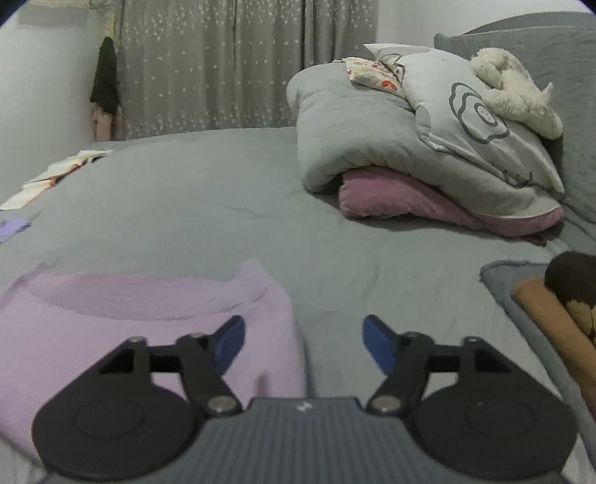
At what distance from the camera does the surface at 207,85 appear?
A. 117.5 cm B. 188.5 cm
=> B
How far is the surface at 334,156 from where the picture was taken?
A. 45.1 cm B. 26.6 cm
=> A
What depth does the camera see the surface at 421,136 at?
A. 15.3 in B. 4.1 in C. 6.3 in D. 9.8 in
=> A
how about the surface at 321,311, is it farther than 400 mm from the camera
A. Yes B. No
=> B
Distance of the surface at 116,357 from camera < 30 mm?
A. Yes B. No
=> B
